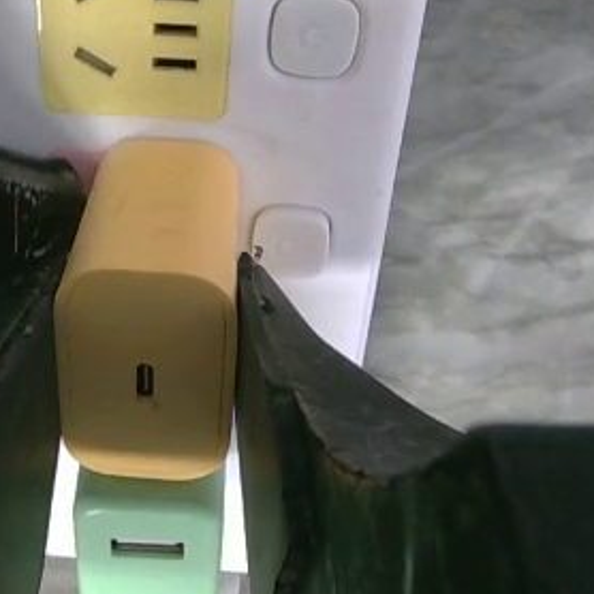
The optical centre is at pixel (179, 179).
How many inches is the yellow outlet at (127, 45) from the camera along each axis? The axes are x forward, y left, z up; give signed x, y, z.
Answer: (5.8, 0.4, 0.9)
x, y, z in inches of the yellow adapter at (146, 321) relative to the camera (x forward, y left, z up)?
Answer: (4.9, 0.2, -0.8)
